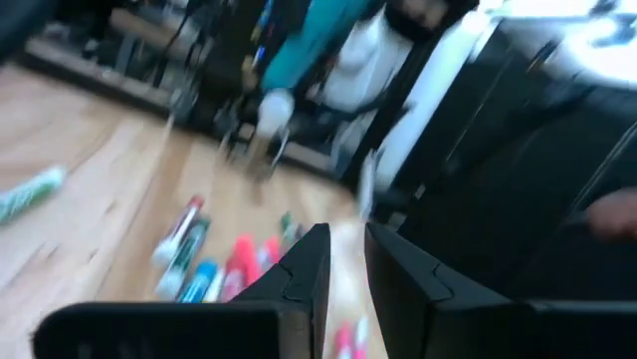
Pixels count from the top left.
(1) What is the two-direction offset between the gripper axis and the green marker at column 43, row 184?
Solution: 11.4 inches left; 2.2 inches down
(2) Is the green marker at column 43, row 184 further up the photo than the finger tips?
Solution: Yes
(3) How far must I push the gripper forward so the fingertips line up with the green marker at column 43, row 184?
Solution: Approximately 8.0 inches
